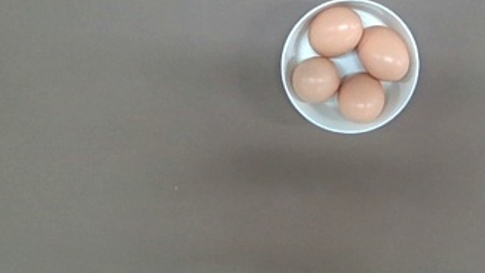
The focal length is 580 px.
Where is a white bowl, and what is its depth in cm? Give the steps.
Position in the image: (327, 116)
Endpoints: (281, 66), (418, 66)
Size in the image = 418 - 281 = 137 px
Physical size ~ 12.1 cm
Depth = focal length * physical size / size in the image = 580 * 12.1 / 137 = 51.2 cm
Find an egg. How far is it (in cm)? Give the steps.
Position in the image: (335, 28)
Endpoints: (316, 50), (355, 11)
Size in the image = sqrt((355 - 316)**2 + (50 - 11)**2) = 55 px
Physical size ~ 4.7 cm
Depth = focal length * physical size / size in the image = 580 * 4.7 / 55 = 49.6 cm
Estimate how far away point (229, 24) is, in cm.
53.6
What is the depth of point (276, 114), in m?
0.558
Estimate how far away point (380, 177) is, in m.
0.573
